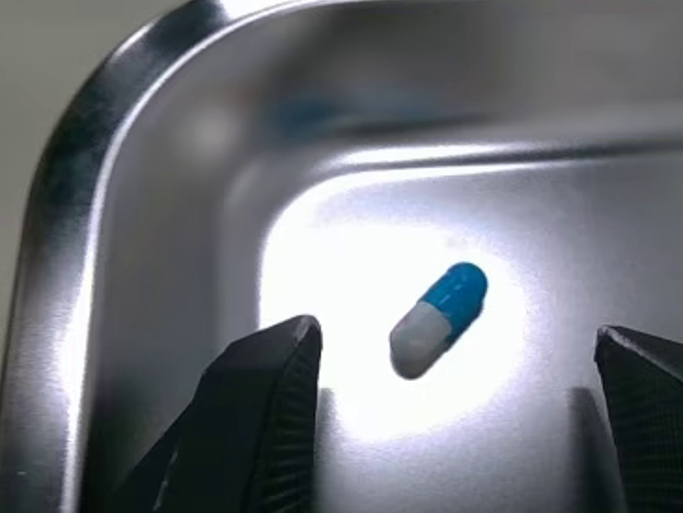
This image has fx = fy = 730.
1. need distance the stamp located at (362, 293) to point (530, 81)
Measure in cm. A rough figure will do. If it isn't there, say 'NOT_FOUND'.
NOT_FOUND
